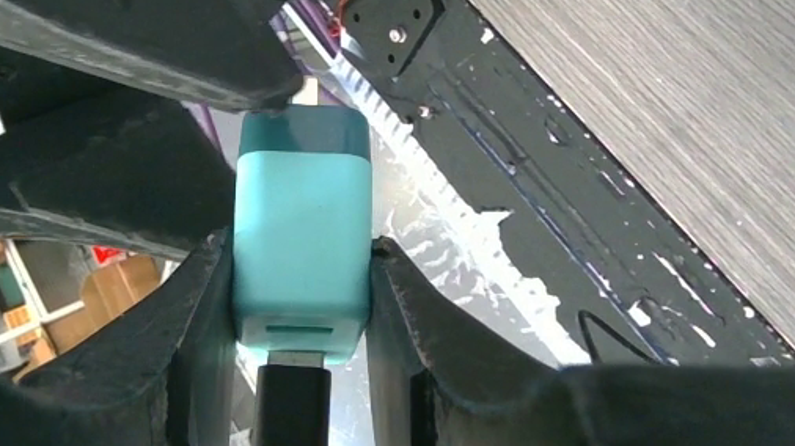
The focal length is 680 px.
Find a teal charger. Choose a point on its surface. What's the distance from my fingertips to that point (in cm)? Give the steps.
Where the fingertips would meet: at (304, 241), depth ≈ 14.9 cm
Teal charger: at (305, 167), depth ≈ 13.1 cm
Forward = object depth - fingertip depth = 13.1 - 14.9 = -1.8 cm
Right of the fingertips ≈ 0.1 cm
Down from the fingertips ≈ -1.6 cm
Total distance = √(forward² + right² + down²) = √((-1.8)² + 0.1² + (-1.6)²) = 2.4 cm
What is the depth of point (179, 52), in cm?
12.3
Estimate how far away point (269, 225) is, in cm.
12.5
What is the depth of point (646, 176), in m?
0.35
